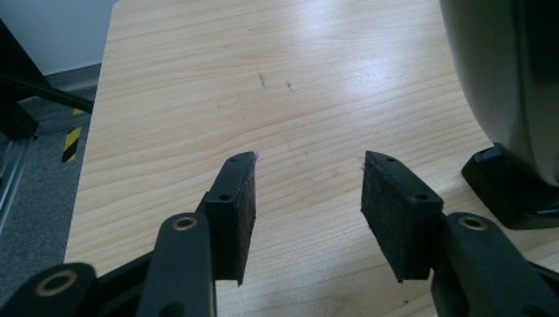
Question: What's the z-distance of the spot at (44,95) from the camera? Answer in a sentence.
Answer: Along the camera's viewing axis, the spot at (44,95) is 1.074 metres out.

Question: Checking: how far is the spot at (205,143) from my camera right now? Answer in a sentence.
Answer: The distance between the lens and the spot at (205,143) is 0.215 metres.

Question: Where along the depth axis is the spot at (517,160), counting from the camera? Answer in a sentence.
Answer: The z-distance from the camera to the spot at (517,160) is 0.114 metres.

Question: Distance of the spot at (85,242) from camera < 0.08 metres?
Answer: No.

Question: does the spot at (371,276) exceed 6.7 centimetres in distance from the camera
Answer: Yes.

